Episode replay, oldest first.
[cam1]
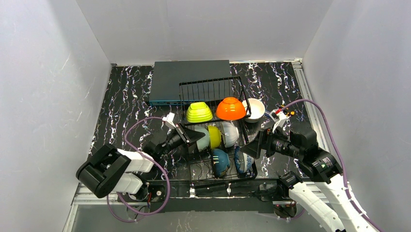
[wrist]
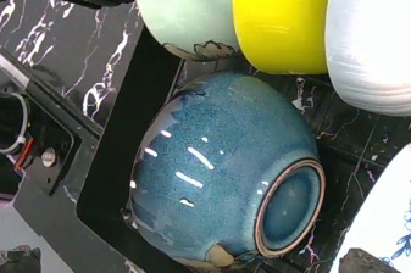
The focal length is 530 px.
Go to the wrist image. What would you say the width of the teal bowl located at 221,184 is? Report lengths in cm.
11.0 centimetres.
